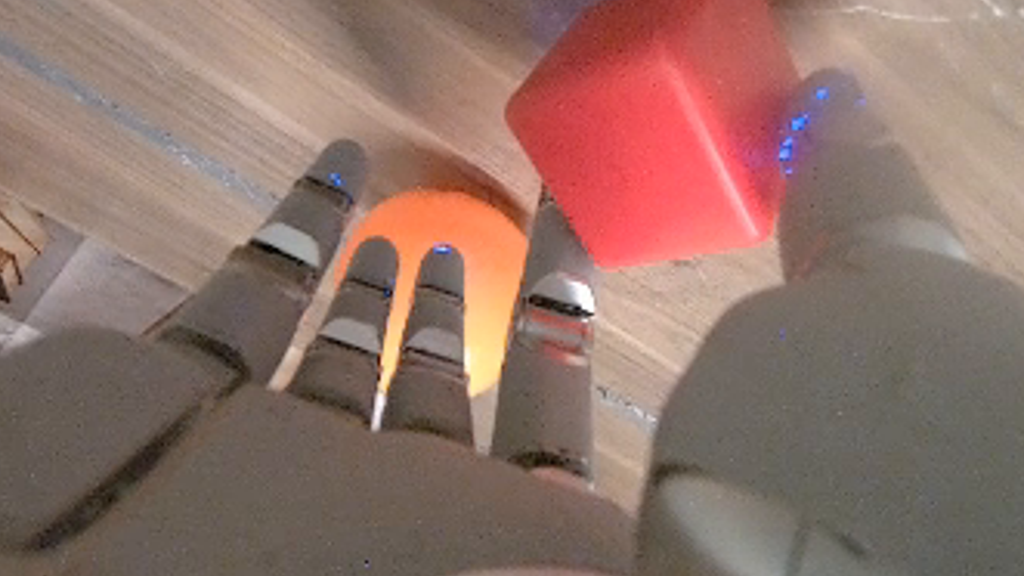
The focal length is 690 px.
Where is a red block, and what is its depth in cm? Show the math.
Position in the image: (648, 103)
Edge pixels: (548, 187), (791, 65)
Span in the image = √((791 - 548)² + (187 - 65)²) = 272 px
Actual span ≈ 5.0 cm
Distance = focal length · actual span / span in the image = 690 · 5.0 / 272 = 12.7 cm
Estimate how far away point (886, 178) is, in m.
0.088
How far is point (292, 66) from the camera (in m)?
0.233
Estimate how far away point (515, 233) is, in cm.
24.5
